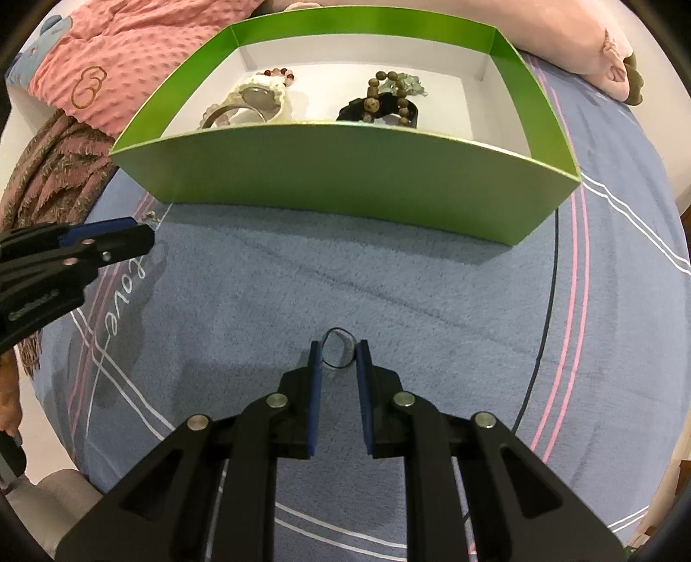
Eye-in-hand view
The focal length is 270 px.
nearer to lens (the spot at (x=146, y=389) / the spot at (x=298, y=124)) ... The spot at (x=298, y=124).
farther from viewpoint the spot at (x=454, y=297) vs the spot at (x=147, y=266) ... The spot at (x=147, y=266).
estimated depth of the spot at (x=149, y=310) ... 6.2 inches.
